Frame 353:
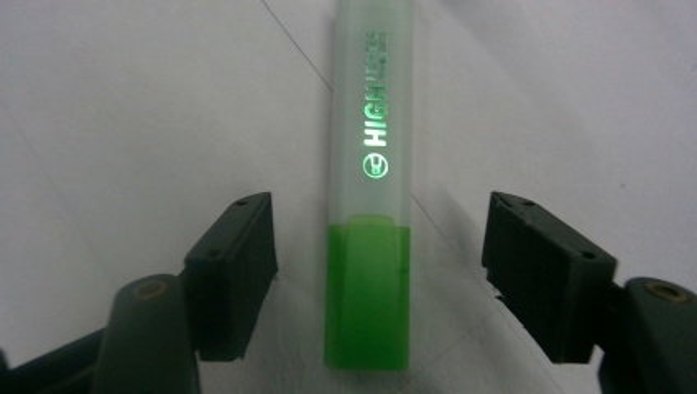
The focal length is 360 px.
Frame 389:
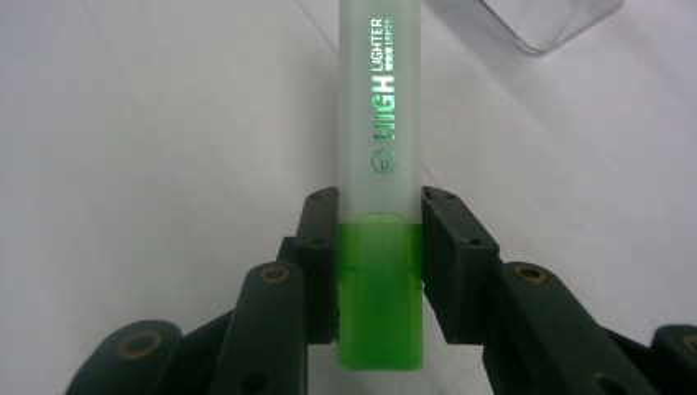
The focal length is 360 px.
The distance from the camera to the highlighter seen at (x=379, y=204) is 0.083 meters.
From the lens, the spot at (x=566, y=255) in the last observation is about 0.138 meters away.
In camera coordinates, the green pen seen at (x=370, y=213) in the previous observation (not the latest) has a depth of 0.100 meters.
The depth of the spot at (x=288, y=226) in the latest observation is 0.145 meters.
